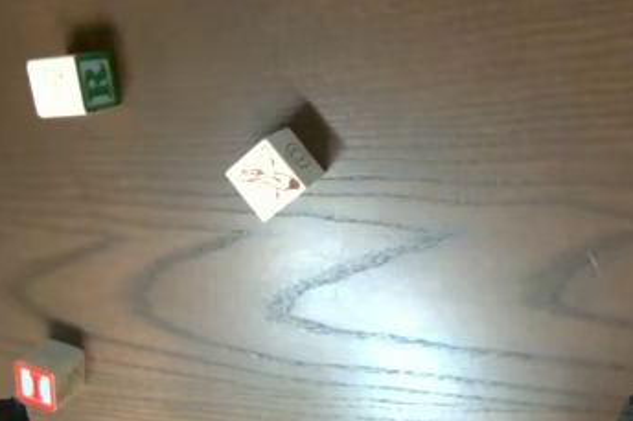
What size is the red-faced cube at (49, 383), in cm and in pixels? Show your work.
Physical span ≈ 4.5 cm
Edges: (49, 341), (49, 410)
Apparent span = 410 - 341 = 69 px
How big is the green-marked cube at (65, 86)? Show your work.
Physical span ≈ 4.2 cm
Edges: (32, 90), (116, 80)
Apparent span = sqrt((116 - 32)^2 + (90 - 80)^2) = 85 px
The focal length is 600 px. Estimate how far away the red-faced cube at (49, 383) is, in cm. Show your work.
Depth = focal length * physical span / apparent span = 600 * 4.5 / 69 = 39.1 cm
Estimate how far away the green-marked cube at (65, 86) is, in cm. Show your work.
Depth = focal length * physical span / apparent span = 600 * 4.2 / 85 = 29.6 cm
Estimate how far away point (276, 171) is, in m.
0.275
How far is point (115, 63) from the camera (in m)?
0.319
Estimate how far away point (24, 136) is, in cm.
35.5
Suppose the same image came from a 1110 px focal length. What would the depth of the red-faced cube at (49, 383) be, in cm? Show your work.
Depth = focal length * physical span / apparent span = 1110 * 4.5 / 69 = 72.4 cm
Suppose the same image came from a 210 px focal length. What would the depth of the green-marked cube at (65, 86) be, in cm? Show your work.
Depth = focal length * physical span / apparent span = 210 * 4.2 / 85 = 10.4 cm
